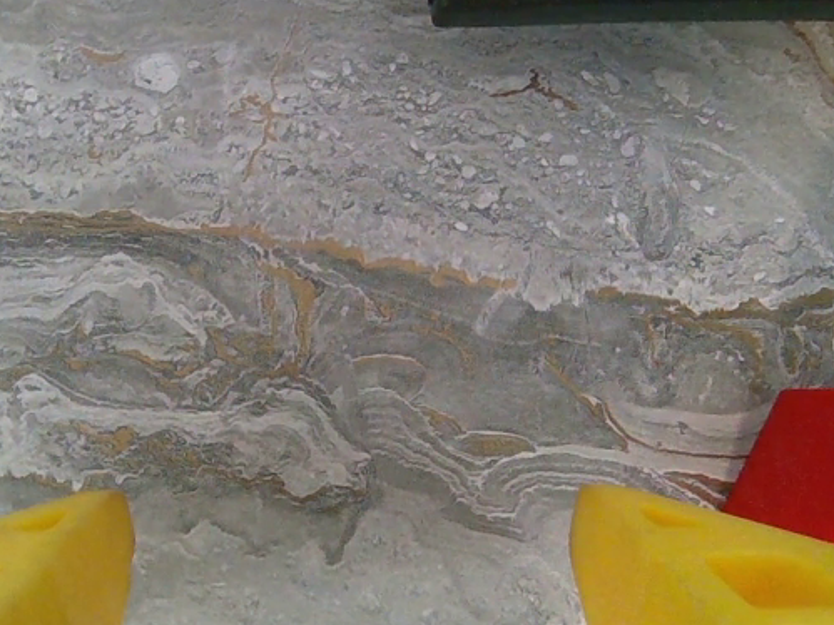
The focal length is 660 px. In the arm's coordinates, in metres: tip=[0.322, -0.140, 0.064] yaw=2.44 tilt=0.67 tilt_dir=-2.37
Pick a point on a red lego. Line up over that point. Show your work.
Red lego: pixel (816, 462)
Where the gripper would land: (330, 492)
Gap right in the picture ~ 0.094 m
Gap up in the picture ~ 0.006 m
Picture right, in the arm's axes = (cos(yaw), sin(yaw)) = (cos(2.44), sin(2.44)) = (-0.764, 0.645)
Picture up, in the arm's axes = (-sin(yaw), cos(yaw)) = (-0.645, -0.764)
Move = gap right * picture right + gap up * picture up = 0.094 * (-0.764, 0.645) + 0.006 * (-0.645, -0.764) = (-0.076, 0.056) m
New position = tip + move = (0.322, -0.140) + (-0.076, 0.056) = (0.246, -0.084) m
Distance to move = sqrt((-0.076)**2 + 0.056**2) = 0.094 m
Already lined up (within 0.02 m)? 0.094 >= 0.02, so no
